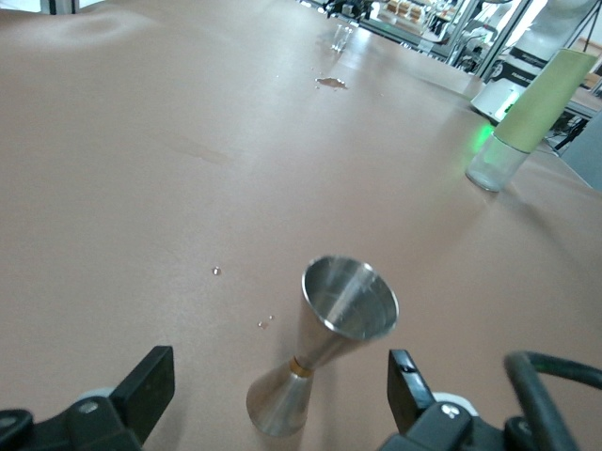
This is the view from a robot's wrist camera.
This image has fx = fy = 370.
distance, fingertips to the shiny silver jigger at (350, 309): 5cm.
